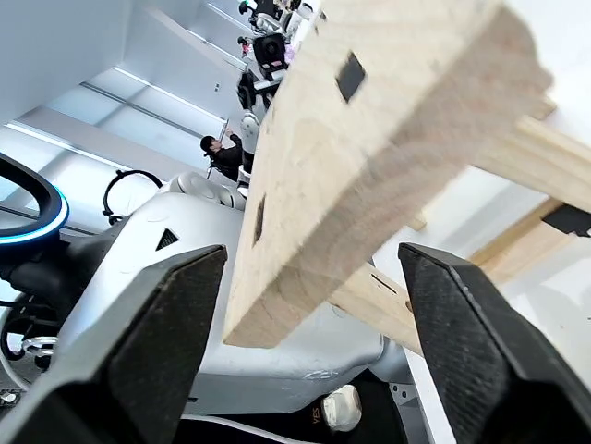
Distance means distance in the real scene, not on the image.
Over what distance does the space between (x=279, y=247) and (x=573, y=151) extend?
14.6 centimetres

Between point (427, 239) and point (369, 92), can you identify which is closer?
point (369, 92)

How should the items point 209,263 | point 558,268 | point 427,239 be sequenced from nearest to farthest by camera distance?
point 209,263 < point 558,268 < point 427,239

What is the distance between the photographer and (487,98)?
0.063 meters

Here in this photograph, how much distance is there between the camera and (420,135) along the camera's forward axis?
66 mm

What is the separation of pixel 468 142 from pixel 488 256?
208 millimetres

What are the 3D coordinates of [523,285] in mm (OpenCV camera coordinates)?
(179, 41, 234)

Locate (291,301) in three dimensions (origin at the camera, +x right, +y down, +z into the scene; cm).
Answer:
(-0.6, 2.5, 10.5)

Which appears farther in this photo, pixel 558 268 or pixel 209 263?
pixel 558 268

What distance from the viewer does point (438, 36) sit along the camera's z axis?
64mm

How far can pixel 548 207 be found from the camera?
0.614 ft

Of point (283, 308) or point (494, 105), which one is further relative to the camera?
point (283, 308)

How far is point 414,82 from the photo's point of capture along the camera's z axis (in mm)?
64

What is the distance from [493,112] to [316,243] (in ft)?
0.178

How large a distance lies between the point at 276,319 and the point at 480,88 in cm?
10.0

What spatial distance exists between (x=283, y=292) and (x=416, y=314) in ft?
0.153

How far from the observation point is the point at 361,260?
0.088 meters

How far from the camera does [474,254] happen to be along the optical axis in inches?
10.36

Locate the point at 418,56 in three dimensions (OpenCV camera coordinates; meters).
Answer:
(0.026, -0.043, 0.067)

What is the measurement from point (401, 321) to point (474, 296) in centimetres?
14.0

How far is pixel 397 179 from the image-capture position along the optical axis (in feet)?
0.233

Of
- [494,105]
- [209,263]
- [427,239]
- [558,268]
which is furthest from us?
[427,239]

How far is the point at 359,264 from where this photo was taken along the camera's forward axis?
0.090 m
